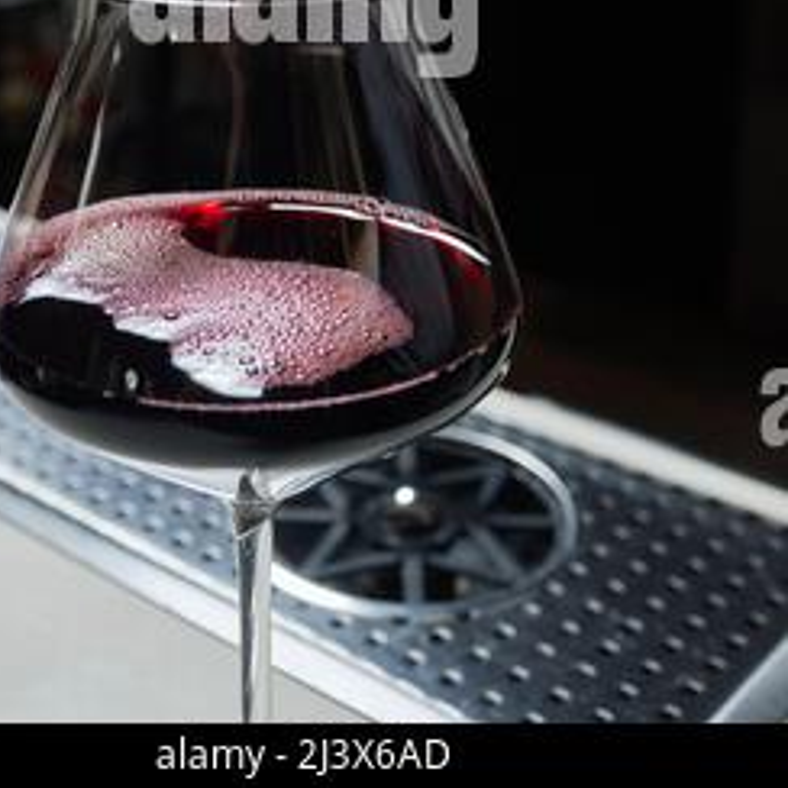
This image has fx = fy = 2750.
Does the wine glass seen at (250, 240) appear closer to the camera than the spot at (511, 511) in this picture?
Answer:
yes
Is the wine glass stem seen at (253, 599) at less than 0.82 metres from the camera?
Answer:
yes
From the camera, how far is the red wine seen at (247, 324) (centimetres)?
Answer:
54.7 centimetres
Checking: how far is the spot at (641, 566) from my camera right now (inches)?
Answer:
28.2 inches
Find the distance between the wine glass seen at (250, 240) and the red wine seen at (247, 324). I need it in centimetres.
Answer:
2.1 centimetres
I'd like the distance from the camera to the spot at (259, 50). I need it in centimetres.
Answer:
55.0 centimetres
